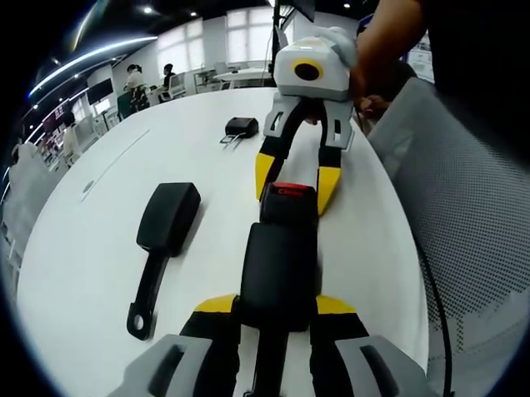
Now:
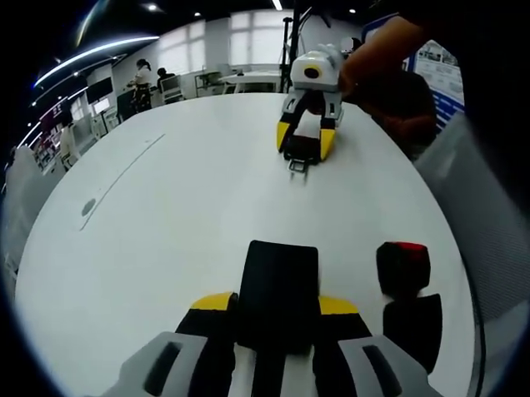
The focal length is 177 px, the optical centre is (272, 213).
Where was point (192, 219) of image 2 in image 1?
[150, 180]
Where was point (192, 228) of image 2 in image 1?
[148, 185]
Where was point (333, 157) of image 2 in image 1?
hidden
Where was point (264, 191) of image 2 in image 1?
[198, 160]
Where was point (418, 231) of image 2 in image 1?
hidden
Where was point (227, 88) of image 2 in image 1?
[223, 85]
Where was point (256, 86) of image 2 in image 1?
[252, 82]
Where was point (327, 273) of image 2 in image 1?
[215, 206]
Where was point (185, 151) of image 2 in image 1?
[160, 140]
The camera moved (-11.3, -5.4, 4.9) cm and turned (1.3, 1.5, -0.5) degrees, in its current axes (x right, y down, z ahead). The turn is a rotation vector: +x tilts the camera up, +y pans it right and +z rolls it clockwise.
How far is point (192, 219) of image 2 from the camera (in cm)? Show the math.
Match in image 1: (150, 180)
Lens distortion: too large to triangulate
Estimated depth ~ 17.2 cm
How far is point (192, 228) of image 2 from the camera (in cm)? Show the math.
Match in image 1: (148, 185)
Lens distortion: too large to triangulate
Estimated depth ~ 16.4 cm
